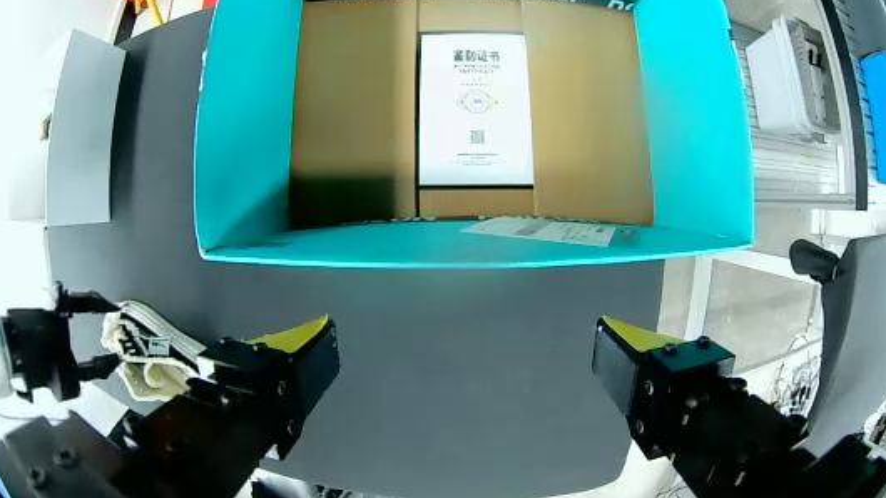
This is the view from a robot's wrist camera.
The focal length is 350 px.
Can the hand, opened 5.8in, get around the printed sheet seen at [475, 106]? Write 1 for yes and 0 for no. 1
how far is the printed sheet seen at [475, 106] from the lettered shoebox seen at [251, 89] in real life That's roughly 0.22m.
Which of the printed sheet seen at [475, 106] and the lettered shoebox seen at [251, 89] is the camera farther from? The printed sheet sits farther back.
